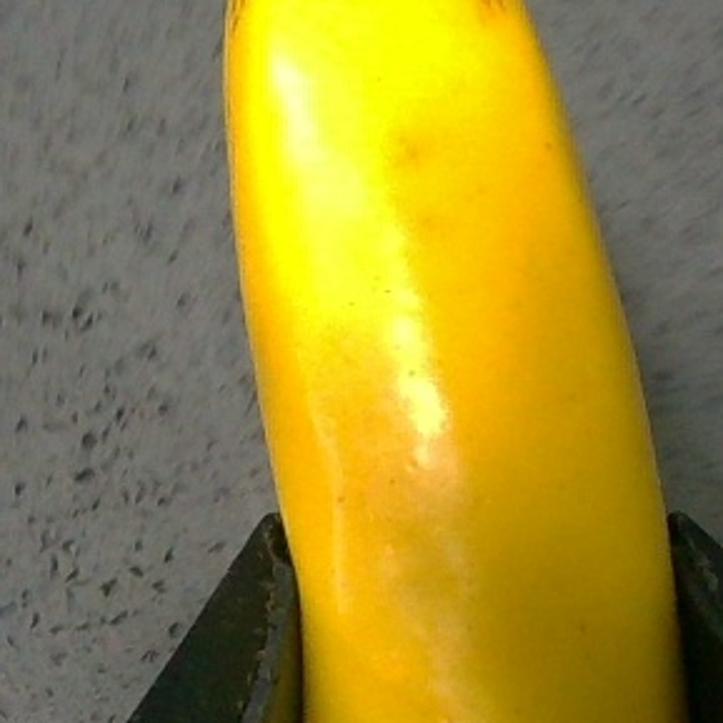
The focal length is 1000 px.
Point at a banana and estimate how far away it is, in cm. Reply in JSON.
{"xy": [449, 426], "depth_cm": 7.7}
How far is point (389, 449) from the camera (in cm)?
7.7
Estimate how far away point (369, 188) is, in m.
0.081
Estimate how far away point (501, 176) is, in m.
0.081
